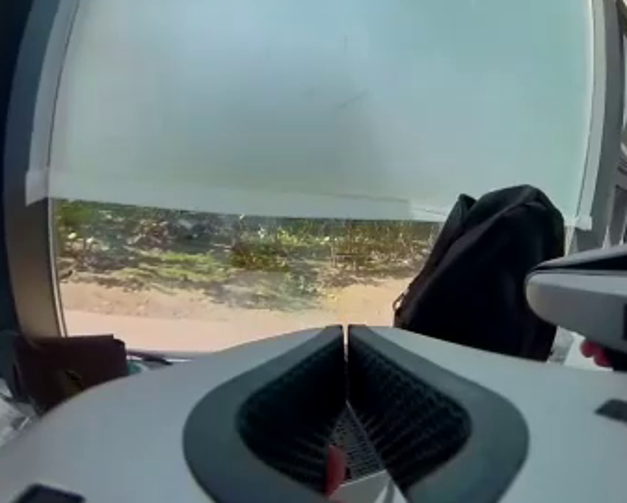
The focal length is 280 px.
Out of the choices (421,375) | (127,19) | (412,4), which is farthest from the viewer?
(412,4)

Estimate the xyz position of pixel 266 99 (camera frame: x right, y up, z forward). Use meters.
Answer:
(-0.083, 0.250, 0.422)

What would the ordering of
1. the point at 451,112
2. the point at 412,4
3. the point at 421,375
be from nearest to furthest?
1. the point at 421,375
2. the point at 412,4
3. the point at 451,112

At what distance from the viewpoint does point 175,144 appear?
40.9 centimetres

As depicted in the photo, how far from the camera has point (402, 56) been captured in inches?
17.90

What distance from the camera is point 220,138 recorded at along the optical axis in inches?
16.77

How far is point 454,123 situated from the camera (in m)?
0.543

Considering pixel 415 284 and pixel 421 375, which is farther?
pixel 415 284

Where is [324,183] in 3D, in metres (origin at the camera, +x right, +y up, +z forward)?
(0.020, 0.124, 0.505)

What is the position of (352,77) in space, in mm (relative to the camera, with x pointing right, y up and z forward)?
(69, 317, 446)

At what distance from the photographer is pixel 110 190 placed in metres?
0.404

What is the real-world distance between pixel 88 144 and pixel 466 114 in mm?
761

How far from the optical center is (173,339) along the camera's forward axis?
2.067 ft

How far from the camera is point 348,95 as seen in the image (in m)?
0.456

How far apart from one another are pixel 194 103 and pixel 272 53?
15.6cm

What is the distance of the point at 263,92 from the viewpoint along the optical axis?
0.416 metres

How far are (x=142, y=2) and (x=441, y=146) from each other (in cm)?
64.6

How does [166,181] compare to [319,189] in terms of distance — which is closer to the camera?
[166,181]

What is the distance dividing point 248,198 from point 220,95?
17.8 centimetres

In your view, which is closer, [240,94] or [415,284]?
[240,94]

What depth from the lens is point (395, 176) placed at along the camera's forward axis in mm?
543

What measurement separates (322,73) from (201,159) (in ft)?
0.848

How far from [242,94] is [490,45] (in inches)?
24.52
